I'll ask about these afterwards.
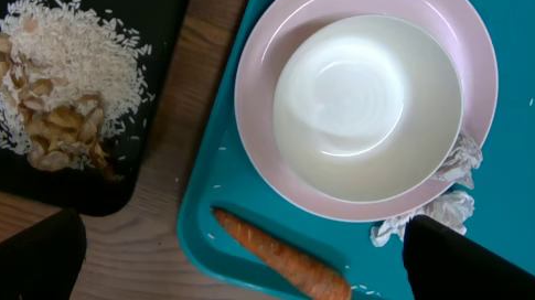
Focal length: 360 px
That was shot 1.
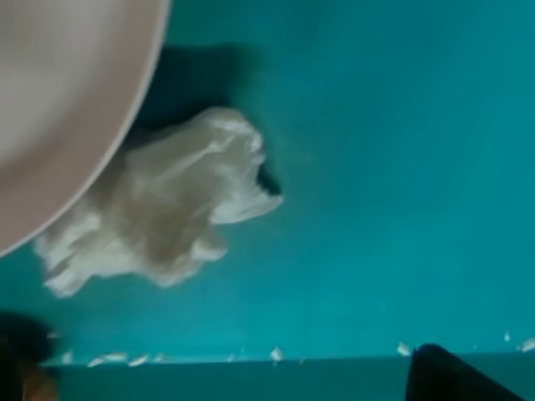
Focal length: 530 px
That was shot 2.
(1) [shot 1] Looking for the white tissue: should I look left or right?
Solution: right
